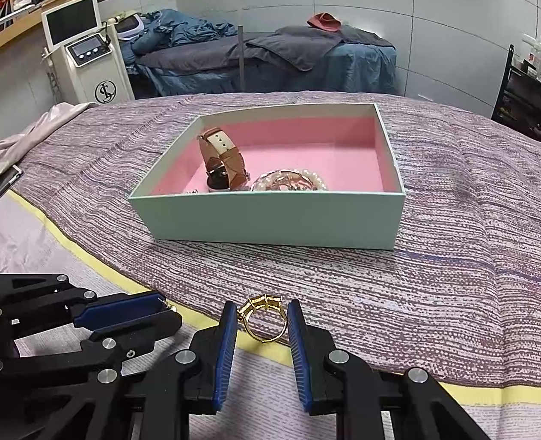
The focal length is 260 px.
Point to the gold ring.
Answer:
(263, 320)

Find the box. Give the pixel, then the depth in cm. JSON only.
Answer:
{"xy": [277, 222], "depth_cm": 16.9}

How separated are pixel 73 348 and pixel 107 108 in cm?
63.5

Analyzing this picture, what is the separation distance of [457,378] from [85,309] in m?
0.21

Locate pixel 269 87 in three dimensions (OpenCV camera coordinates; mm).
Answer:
(-1, -453, 815)

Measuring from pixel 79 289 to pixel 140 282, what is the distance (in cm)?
6.3

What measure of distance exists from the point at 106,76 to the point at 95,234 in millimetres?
1376

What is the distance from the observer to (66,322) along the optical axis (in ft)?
0.36

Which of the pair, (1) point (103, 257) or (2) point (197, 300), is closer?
(2) point (197, 300)

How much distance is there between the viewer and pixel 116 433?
43 millimetres

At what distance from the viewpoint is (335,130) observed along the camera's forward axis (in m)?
0.26

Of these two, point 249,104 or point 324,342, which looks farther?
point 249,104

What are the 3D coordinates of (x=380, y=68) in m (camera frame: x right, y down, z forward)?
(0.411, -0.574, 0.808)

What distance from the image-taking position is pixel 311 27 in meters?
0.73

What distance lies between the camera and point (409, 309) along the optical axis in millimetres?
133

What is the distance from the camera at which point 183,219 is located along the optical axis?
0.19m

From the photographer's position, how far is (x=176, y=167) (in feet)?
0.81

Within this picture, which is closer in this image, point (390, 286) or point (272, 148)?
point (390, 286)

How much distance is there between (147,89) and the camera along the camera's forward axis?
1.55 meters
